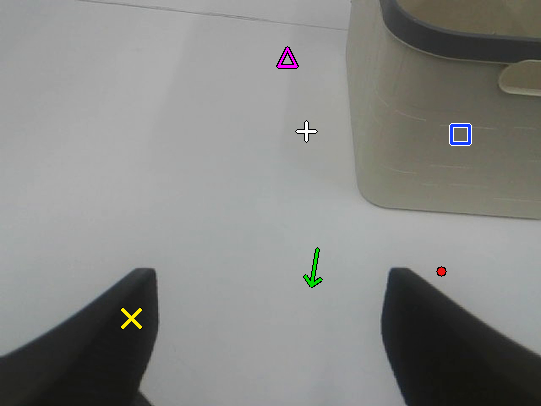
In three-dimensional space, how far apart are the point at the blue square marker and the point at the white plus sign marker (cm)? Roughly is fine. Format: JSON {"estimate_cm": 20}
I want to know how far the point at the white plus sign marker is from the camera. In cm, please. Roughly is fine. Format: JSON {"estimate_cm": 51}
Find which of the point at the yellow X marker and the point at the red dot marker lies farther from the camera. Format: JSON {"estimate": "point at the red dot marker"}
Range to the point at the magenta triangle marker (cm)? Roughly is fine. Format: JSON {"estimate_cm": 61}
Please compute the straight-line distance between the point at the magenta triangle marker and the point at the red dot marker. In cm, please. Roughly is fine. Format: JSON {"estimate_cm": 37}
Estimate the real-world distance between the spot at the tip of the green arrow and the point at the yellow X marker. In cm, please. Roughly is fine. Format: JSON {"estimate_cm": 30}
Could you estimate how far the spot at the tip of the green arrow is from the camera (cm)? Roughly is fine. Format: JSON {"estimate_cm": 38}
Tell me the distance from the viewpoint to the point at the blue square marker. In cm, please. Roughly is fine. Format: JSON {"estimate_cm": 34}
